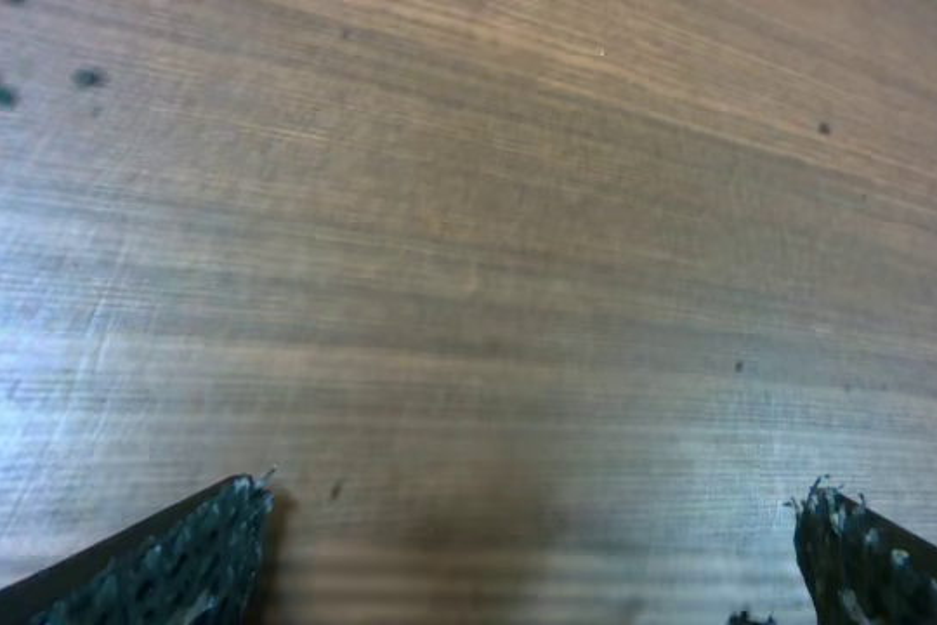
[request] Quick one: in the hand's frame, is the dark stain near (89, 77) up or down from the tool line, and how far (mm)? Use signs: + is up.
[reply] 66
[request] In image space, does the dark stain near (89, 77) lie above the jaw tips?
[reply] yes
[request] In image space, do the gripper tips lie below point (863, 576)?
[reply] no
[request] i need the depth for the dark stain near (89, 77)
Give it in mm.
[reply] 112
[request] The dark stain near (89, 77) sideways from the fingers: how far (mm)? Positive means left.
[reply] 90
